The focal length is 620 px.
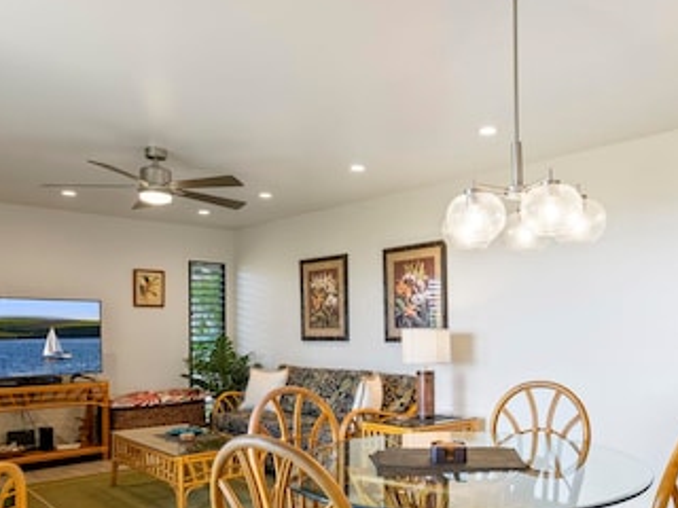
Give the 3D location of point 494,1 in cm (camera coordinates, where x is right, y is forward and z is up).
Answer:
(60, 236, 93)

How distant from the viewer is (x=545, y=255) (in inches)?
170

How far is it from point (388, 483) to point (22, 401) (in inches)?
194

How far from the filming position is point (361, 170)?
4.87 m

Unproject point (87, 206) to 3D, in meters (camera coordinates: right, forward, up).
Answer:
(-2.37, 6.44, 0.42)

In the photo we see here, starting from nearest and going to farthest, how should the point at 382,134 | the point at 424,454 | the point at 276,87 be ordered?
1. the point at 424,454
2. the point at 276,87
3. the point at 382,134

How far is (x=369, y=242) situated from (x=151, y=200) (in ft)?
7.20

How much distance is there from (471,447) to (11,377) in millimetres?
4924

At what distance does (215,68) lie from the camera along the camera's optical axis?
3.12m

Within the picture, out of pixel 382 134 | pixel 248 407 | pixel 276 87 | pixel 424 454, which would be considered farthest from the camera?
pixel 248 407

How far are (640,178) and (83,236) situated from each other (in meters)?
5.39

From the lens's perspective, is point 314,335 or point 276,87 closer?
point 276,87

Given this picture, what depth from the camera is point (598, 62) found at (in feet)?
9.25

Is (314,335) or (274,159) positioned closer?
(274,159)

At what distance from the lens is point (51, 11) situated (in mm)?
2631

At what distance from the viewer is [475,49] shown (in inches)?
109

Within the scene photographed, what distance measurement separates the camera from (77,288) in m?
6.66

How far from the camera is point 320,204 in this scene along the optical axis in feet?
20.3

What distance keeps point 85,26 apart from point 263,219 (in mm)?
4365

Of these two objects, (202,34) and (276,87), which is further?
(276,87)

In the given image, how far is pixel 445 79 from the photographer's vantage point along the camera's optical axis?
3.11m

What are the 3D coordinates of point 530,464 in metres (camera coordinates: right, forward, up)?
(0.75, 2.25, -0.82)

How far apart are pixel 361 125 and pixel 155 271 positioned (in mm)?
4076
